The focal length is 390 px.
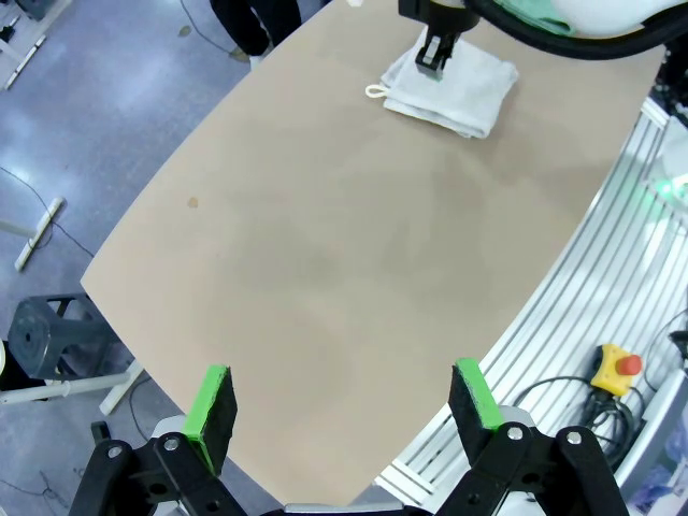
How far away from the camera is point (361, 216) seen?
0.570 metres

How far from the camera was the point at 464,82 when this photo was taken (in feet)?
1.921

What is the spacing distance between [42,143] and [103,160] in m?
0.646

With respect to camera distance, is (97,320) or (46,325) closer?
(46,325)

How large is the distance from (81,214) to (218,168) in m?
1.540

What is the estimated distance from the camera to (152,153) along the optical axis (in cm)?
164.8

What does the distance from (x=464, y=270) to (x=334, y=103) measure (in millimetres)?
337

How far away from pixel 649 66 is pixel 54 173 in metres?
2.561

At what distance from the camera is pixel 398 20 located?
2.031 feet

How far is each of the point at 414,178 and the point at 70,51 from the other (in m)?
2.722

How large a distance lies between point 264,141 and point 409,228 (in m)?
0.272

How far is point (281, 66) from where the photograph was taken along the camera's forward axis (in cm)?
62.8

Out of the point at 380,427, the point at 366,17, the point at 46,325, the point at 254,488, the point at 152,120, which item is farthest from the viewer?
the point at 152,120

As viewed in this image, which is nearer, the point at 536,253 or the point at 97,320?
the point at 536,253

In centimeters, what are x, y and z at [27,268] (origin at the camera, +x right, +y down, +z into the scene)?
(-175.9, 1.8, 166.5)

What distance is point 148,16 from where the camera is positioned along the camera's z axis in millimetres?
1830

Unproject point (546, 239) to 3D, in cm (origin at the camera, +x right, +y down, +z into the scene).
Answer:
(30.7, -3.9, 53.4)

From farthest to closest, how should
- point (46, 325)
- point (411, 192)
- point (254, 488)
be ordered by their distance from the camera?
1. point (254, 488)
2. point (46, 325)
3. point (411, 192)

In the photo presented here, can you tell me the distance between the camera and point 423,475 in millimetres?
628

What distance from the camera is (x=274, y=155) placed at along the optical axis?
60.0 cm

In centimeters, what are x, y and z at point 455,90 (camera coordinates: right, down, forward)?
(18.6, -28.8, 58.5)

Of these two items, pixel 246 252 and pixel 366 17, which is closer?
pixel 246 252

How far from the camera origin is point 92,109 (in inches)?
69.28
